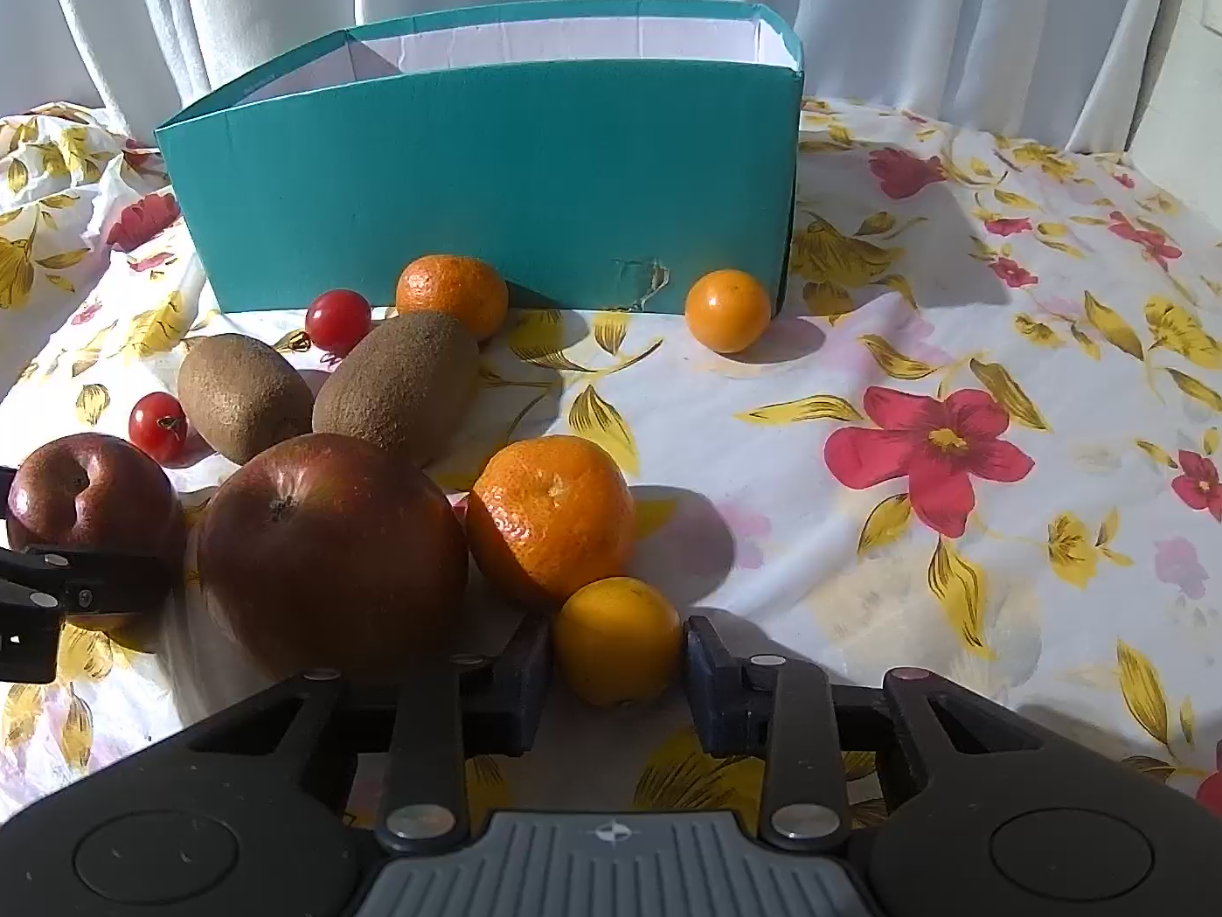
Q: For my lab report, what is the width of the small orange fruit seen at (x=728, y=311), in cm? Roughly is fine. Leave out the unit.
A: 3
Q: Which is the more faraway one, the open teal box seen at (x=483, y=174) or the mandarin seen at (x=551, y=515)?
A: open teal box
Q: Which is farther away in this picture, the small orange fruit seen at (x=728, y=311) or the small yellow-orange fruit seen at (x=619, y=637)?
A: small orange fruit
